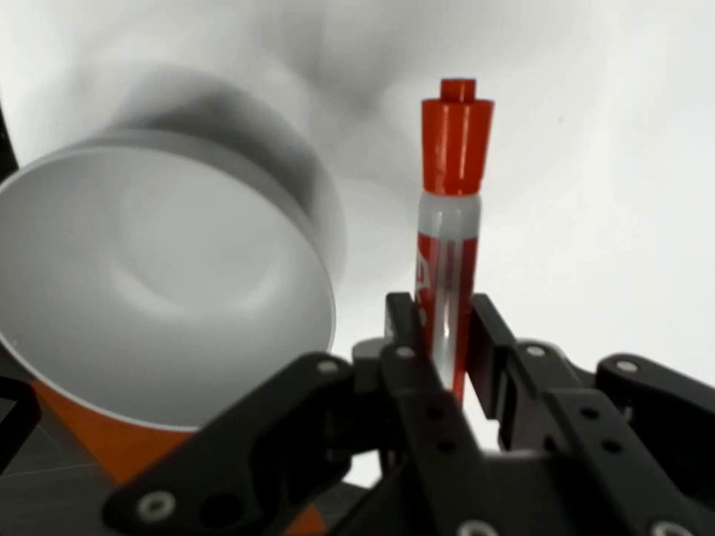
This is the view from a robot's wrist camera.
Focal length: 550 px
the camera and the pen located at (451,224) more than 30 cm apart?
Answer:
no
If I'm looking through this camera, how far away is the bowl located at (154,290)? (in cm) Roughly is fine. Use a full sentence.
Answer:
The range from the camera to the bowl located at (154,290) is 32 cm.
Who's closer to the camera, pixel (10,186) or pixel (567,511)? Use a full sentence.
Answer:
In the comparison between pixel (10,186) and pixel (567,511), the closer to the camera is pixel (567,511).
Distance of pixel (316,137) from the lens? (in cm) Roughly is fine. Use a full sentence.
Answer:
The z-distance from the camera to pixel (316,137) is 28 cm.
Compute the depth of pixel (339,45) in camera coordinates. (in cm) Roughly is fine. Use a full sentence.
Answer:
In camera coordinates, pixel (339,45) has a depth of 25 cm.
